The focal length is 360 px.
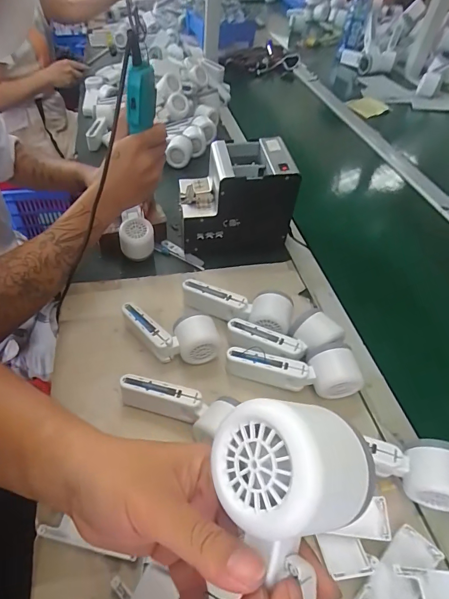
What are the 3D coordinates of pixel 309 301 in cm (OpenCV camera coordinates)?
(12.9, 0.9, 60.2)

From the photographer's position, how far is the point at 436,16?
129.3cm

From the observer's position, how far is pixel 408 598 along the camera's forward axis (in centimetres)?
33.3

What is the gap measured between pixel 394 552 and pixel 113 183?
54.7 cm

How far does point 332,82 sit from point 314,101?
0.342ft

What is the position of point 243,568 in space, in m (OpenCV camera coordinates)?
(0.008, 0.116, 0.146)

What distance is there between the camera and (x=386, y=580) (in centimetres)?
34.3

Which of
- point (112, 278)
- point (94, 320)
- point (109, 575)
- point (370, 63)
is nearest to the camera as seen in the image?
point (109, 575)

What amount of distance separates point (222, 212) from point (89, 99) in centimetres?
75.5

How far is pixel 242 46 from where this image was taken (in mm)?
1481

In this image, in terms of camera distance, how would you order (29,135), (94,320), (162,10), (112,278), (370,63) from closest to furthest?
(94,320)
(112,278)
(29,135)
(370,63)
(162,10)

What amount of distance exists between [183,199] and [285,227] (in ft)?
0.602

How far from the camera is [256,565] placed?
146 millimetres

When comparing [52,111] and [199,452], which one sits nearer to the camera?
[199,452]

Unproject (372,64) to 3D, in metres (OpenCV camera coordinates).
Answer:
(0.482, -0.782, 1.399)

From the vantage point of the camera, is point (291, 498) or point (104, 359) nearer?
point (291, 498)

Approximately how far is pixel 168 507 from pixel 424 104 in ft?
4.628

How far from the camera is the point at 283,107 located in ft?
5.279

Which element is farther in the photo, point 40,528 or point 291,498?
point 40,528

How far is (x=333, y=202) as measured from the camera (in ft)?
6.084

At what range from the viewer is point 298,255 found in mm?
672

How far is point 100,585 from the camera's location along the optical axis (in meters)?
0.306

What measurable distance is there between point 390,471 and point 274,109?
1.541m
